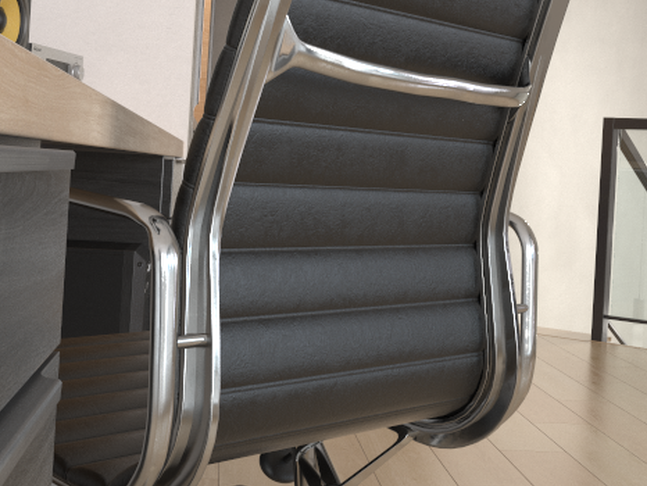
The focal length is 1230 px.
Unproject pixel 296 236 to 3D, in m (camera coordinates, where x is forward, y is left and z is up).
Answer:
(1.13, 0.02, 0.01)

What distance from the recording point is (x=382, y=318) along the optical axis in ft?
4.02

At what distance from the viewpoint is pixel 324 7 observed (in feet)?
3.46

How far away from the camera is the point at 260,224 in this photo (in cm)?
109

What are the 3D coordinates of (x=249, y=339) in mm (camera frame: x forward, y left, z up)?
(1079, 64, -83)

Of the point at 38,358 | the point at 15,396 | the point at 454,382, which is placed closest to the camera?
the point at 15,396

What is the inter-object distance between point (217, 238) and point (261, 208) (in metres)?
0.08

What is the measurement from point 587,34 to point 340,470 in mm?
4874

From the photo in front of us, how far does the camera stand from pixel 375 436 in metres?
3.30

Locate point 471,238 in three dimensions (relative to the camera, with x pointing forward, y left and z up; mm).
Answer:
(1353, -163, 6)

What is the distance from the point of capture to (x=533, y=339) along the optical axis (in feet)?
4.59

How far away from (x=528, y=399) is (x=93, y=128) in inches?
127

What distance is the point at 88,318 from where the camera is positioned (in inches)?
91.0

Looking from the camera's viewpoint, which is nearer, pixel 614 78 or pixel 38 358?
pixel 38 358

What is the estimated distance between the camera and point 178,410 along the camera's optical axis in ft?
3.29

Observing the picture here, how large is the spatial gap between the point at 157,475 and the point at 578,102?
647 centimetres

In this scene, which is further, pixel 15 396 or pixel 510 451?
pixel 510 451

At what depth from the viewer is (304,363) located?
1.13m

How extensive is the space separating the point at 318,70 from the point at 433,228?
1.08 feet

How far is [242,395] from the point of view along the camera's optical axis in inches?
42.3

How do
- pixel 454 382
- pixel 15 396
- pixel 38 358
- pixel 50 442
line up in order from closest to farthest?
pixel 15 396 < pixel 38 358 < pixel 50 442 < pixel 454 382

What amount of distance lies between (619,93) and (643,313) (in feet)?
8.31

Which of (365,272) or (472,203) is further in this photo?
(472,203)
